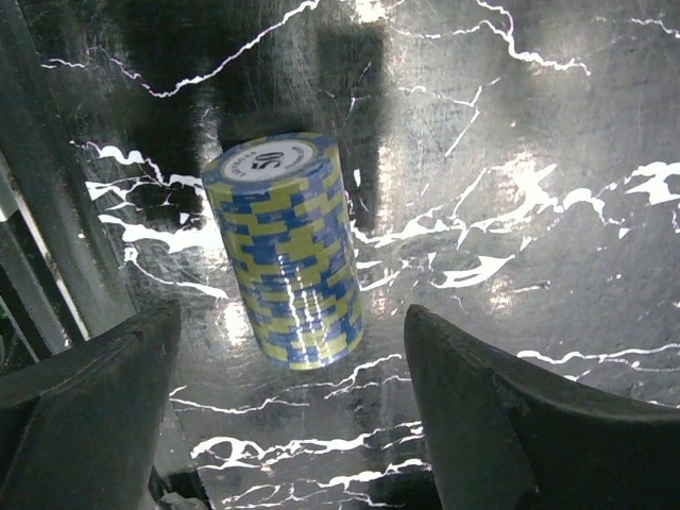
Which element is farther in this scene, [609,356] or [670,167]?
[609,356]

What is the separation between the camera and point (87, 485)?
81 millimetres

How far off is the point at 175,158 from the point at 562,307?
16.9 centimetres

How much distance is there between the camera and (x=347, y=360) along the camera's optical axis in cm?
20.6

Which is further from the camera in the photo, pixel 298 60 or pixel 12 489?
pixel 298 60

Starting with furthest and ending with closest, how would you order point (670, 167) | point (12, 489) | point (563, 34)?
point (670, 167)
point (563, 34)
point (12, 489)

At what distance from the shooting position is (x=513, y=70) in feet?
0.483

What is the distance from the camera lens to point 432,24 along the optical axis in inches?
5.37

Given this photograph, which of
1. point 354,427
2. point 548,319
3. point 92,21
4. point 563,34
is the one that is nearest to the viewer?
point 92,21

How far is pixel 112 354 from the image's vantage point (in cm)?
9.4

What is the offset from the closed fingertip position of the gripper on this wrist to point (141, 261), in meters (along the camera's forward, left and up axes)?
(0.016, 0.057, 0.016)

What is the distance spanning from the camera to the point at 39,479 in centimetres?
6.6

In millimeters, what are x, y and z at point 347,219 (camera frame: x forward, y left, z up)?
(138, -2, 11)

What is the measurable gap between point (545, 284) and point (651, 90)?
78mm

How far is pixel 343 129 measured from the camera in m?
0.149

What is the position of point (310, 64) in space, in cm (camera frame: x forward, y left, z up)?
(13.7, 0.9, 5.7)

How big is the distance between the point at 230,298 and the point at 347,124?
0.263 ft

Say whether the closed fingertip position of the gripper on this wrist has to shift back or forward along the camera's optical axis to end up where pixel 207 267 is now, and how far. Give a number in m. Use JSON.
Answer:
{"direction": "forward", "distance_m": 0.021}

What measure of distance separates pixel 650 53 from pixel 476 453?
5.35 inches

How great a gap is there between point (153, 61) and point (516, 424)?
0.129m

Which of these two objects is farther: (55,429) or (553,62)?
(553,62)

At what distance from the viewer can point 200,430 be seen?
219 millimetres

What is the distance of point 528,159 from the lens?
0.540 feet

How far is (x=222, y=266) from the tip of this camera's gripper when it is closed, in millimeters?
38

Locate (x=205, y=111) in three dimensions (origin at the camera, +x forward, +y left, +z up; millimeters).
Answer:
(139, 42, 45)

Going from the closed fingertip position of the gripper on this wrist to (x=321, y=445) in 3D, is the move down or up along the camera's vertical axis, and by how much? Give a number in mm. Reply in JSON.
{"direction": "down", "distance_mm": 80}

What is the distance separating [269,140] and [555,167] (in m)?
0.101
